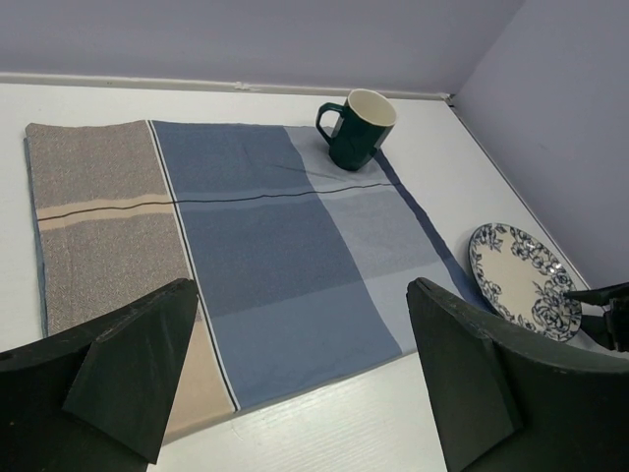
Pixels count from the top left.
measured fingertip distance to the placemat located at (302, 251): 0.36m.
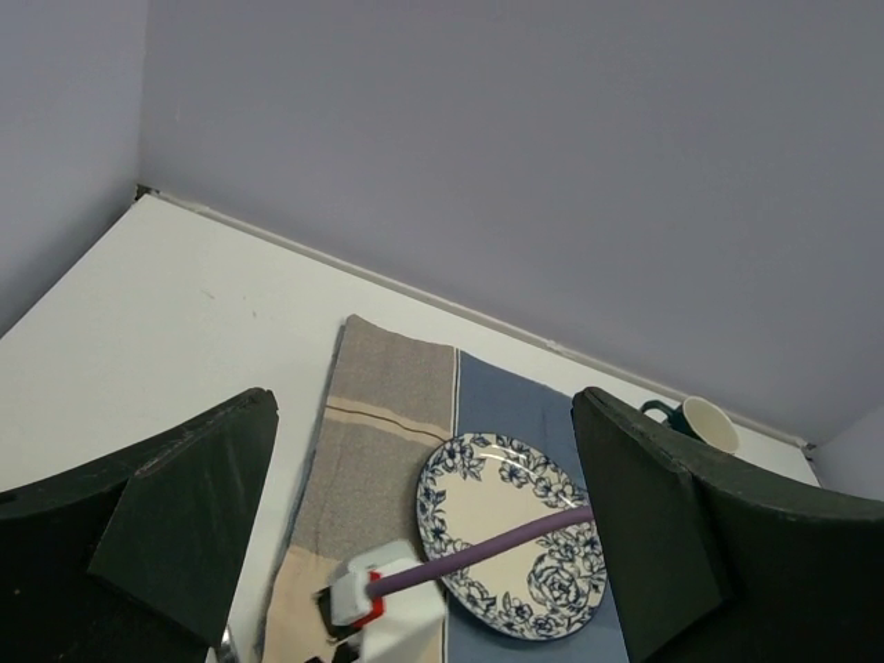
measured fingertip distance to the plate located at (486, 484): 0.45m.
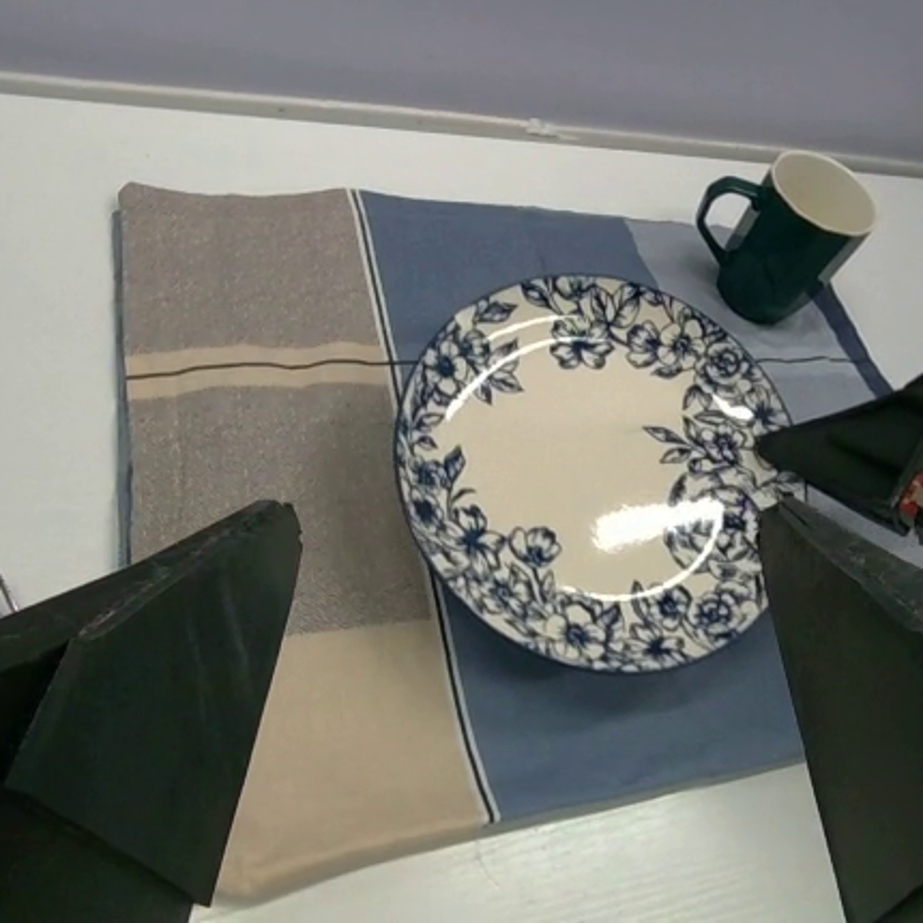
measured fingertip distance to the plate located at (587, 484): 0.28m.
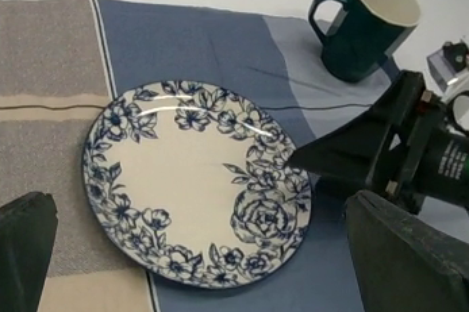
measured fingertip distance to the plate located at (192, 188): 0.34m.
